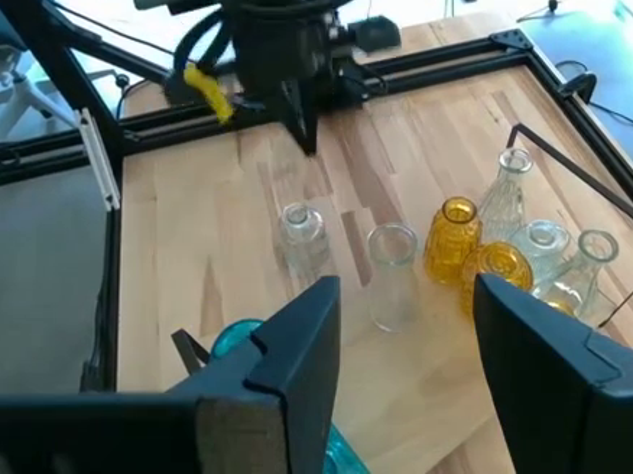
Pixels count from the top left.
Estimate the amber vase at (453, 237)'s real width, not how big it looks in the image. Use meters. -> Around 0.049 meters, I'd say.
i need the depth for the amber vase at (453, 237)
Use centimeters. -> Estimated at 49.9 centimeters.
